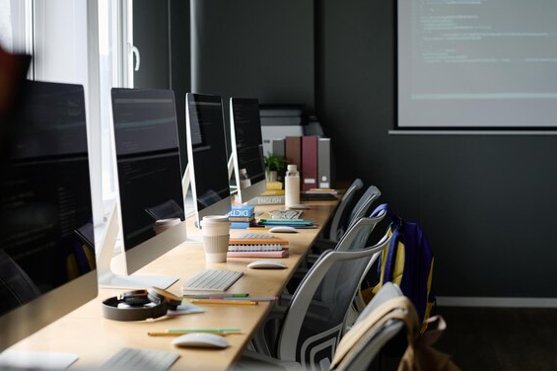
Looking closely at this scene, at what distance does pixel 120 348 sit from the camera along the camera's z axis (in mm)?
1389

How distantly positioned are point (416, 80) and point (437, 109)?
0.24 m

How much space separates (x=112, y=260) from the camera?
7.07 feet

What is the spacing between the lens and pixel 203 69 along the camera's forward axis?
16.7 feet

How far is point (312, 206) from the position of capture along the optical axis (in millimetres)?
3922

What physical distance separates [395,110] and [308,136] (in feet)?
2.55

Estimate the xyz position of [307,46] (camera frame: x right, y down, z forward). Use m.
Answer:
(0.20, -0.96, 5.02)

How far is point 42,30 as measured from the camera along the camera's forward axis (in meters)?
2.90

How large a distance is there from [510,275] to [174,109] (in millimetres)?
3563

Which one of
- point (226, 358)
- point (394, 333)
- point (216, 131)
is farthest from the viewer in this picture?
point (216, 131)

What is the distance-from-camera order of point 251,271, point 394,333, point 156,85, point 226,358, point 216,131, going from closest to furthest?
point 394,333 → point 226,358 → point 251,271 → point 216,131 → point 156,85

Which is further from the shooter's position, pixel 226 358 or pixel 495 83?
pixel 495 83

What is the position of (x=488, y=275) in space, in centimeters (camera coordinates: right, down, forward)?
(146, 63, 505)

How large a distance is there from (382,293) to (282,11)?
3986 mm

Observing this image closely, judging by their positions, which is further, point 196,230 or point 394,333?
point 196,230

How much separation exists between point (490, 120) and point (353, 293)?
3202mm

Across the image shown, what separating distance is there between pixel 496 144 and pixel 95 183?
287cm

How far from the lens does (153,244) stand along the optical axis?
1.93 metres

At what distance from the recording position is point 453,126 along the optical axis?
5.01m

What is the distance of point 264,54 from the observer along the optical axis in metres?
5.07

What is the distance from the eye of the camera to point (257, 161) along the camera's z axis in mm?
3738

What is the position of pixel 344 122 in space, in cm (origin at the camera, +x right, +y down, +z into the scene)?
(47, -44, 511)
